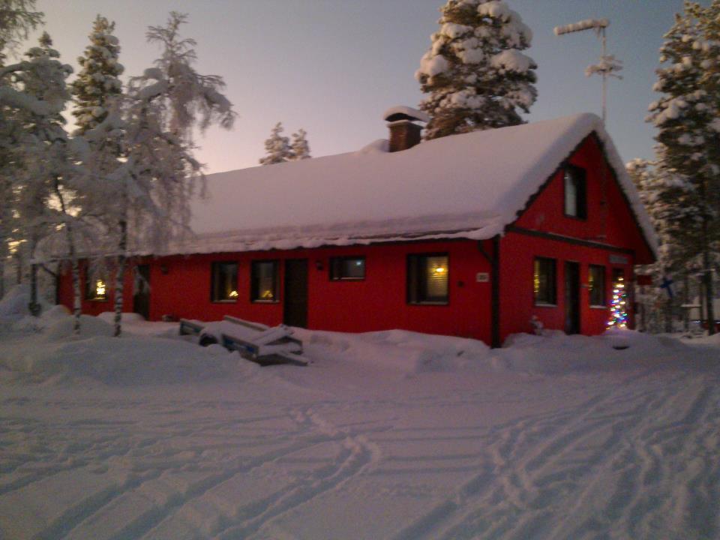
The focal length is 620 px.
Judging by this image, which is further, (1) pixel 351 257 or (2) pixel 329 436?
(1) pixel 351 257

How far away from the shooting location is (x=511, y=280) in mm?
14539

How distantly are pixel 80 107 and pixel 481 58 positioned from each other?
2171cm

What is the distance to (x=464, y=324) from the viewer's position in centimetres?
1414

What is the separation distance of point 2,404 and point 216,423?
9.81 ft

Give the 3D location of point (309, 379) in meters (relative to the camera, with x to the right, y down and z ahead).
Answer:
(-0.85, 1.84, 10.52)

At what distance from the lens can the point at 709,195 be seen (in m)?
25.8

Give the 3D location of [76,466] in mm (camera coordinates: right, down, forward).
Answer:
(-2434, 1682, 5355)

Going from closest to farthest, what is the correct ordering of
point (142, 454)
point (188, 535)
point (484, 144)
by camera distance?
point (188, 535) → point (142, 454) → point (484, 144)

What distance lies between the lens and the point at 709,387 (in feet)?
34.6

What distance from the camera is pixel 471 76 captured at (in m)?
29.1

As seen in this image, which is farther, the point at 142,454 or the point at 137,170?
the point at 137,170

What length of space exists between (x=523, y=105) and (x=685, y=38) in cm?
727

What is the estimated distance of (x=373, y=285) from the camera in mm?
15516

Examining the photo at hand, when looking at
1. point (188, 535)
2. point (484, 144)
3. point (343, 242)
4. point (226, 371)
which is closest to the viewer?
point (188, 535)

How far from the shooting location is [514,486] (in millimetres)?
5102

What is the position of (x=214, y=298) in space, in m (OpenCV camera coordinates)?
(-4.32, 0.84, 18.58)

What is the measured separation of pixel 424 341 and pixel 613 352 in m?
5.27

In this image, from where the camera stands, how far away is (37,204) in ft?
39.0

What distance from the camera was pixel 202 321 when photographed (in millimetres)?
18656

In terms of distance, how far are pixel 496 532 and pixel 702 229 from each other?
1027 inches

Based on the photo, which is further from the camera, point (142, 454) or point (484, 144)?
point (484, 144)

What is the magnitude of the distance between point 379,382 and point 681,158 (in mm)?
21622
